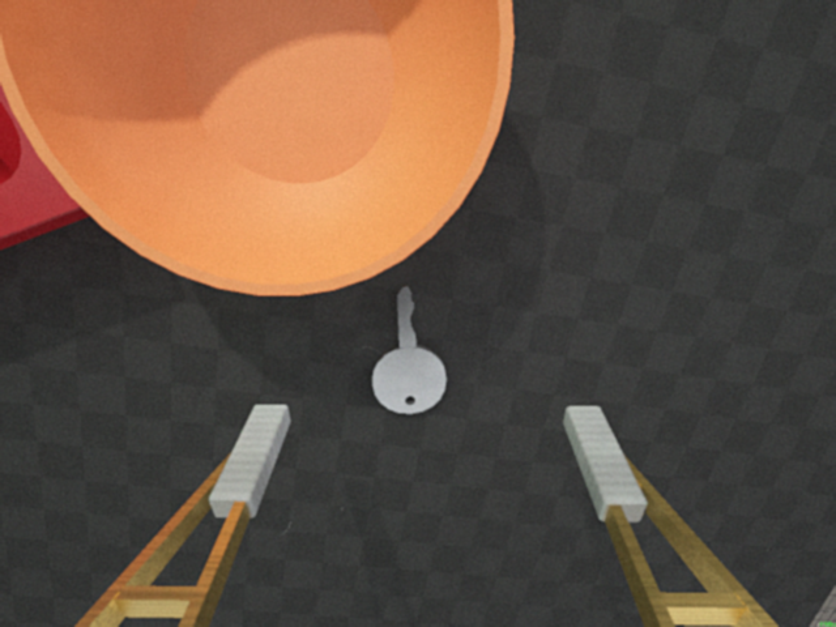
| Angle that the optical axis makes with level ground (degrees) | 71 degrees |
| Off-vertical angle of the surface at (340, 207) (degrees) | 46 degrees |
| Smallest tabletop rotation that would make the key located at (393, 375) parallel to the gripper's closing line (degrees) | 68 degrees |
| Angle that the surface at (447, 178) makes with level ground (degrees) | 72 degrees |
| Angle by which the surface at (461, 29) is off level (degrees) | 59 degrees |
